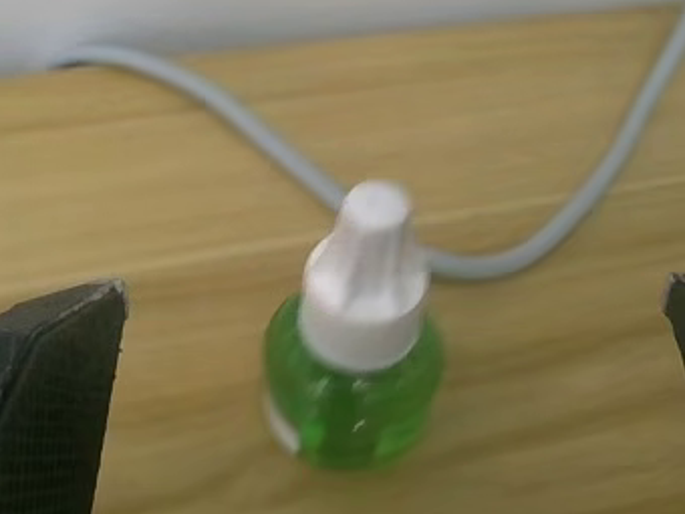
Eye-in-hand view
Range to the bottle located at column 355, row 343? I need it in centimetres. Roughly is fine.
14 cm
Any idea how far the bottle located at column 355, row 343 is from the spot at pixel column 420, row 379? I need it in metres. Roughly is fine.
0.02 m
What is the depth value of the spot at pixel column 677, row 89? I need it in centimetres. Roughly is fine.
29 cm
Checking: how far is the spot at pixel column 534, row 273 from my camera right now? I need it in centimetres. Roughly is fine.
23 cm
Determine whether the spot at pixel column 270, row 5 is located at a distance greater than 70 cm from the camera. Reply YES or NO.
NO
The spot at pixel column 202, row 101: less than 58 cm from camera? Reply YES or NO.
YES
